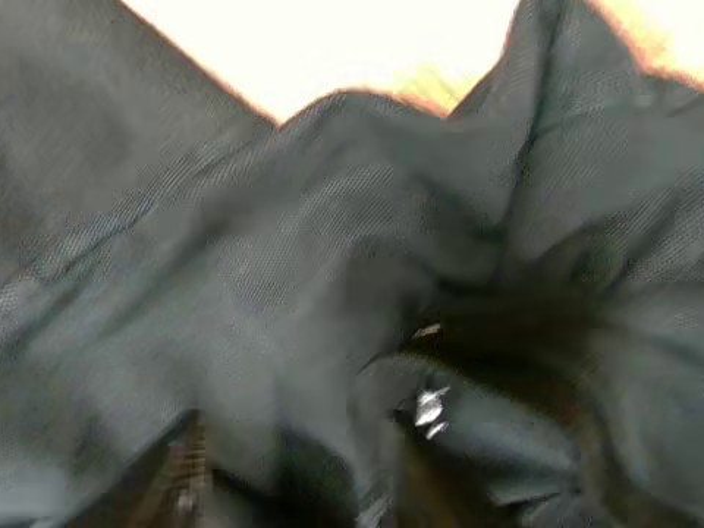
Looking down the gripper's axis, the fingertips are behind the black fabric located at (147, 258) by 3.9 centimetres.
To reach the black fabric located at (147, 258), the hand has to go left.
